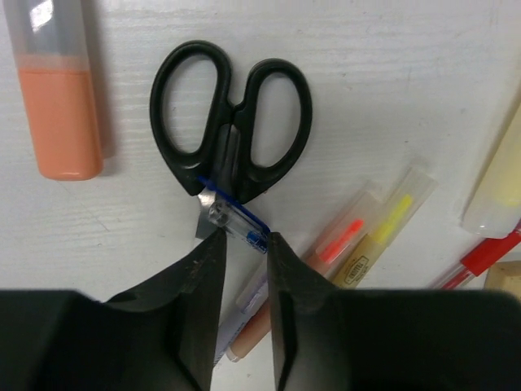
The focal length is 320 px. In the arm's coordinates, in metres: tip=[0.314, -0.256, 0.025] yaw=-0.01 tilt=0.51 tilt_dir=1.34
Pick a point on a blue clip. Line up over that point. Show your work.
Blue clip: at (237, 222)
Spot straight below the gripper: (245, 235)
Gap right in the picture ≈ -0.004 m
Gap up in the picture ≈ 0.007 m
Picture right, in the arm's axes = (cos(yaw), sin(yaw)) = (cos(-0.01), sin(-0.01)) = (1.000, -0.010)
Picture up, in the arm's axes = (-sin(yaw), cos(yaw)) = (0.010, 1.000)
Move = gap right * picture right + gap up * picture up = -0.004 * (1.000, -0.010) + 0.007 * (0.010, 1.000) = (-0.004, 0.007) m
Target = tip + move = (0.314, -0.256) + (-0.004, 0.007) = (0.310, -0.249) m
Length of the move = sqrt((-0.004)^2 + 0.007^2) = 0.008 m
Lined up to begin with (within 0.02 m)? 0.008 < 0.02, so yes
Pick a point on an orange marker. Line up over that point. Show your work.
Orange marker: at (61, 107)
Spot straight below the gripper: (245, 235)
Gap right in the picture ≈ -0.066 m
Gap up in the picture ≈ 0.059 m
Picture right, in the arm's axes = (cos(yaw), sin(yaw)) = (cos(-0.01), sin(-0.01)) = (1.000, -0.010)
Picture up, in the arm's axes = (-sin(yaw), cos(yaw)) = (0.010, 1.000)
Move = gap right * picture right + gap up * picture up = -0.066 * (1.000, -0.010) + 0.059 * (0.010, 1.000) = (-0.065, 0.060) m
Target = tip + move = (0.314, -0.256) + (-0.065, 0.060) = (0.249, -0.196) m
Length of the move = sqrt((-0.065)^2 + 0.060^2) = 0.088 m
Lined up to begin with (within 0.02 m)? 0.088 >= 0.02, so no
